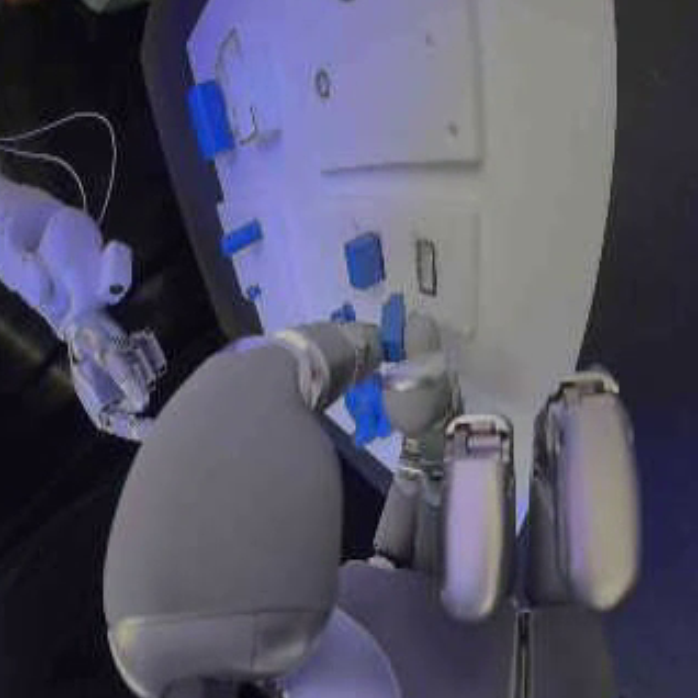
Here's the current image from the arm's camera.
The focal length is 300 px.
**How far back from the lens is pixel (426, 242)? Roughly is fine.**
142mm

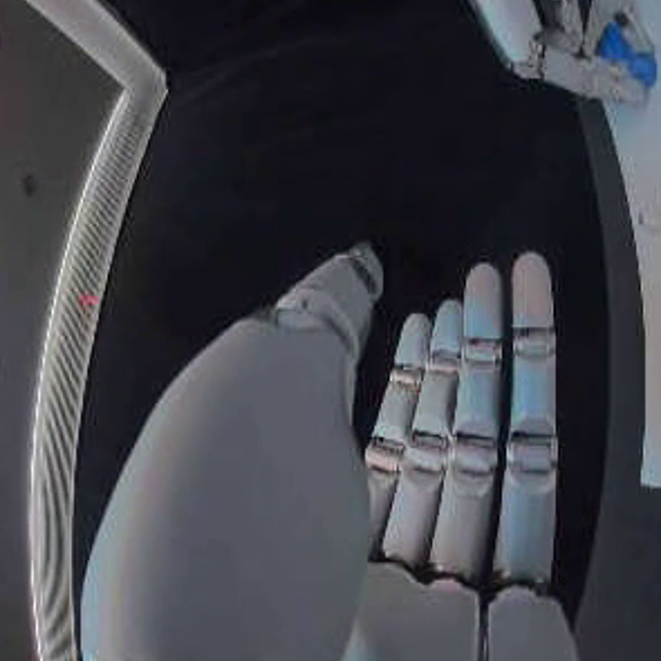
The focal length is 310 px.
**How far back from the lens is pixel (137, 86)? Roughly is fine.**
1176mm

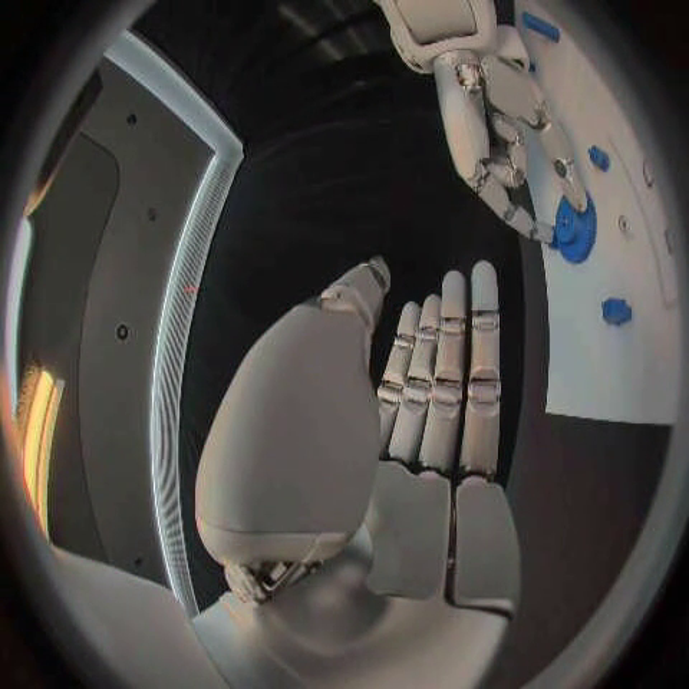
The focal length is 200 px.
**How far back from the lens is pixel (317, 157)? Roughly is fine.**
781mm

